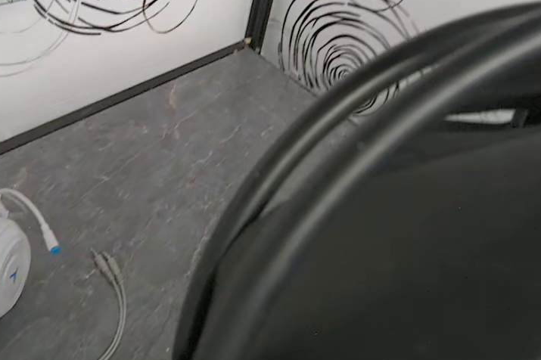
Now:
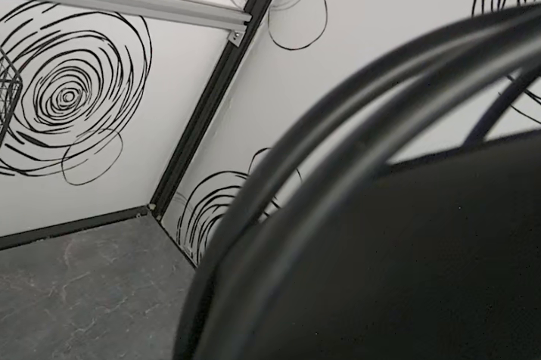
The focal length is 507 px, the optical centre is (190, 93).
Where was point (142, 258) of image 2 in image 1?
[248, 88]
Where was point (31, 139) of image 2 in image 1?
out of view
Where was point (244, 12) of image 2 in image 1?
out of view
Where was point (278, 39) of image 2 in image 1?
out of view
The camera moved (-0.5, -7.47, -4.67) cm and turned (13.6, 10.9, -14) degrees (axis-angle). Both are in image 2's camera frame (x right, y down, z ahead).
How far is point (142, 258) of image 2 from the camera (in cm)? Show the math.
Match in image 1: (248, 88)
Lens distortion: small, but non-square pixels can throw off triangulation
Depth by eye ≈ 91.8 cm
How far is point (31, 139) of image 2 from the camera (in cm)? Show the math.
Match in image 1: out of view, so can't triangulate
Depth by eye ≈ 78.4 cm
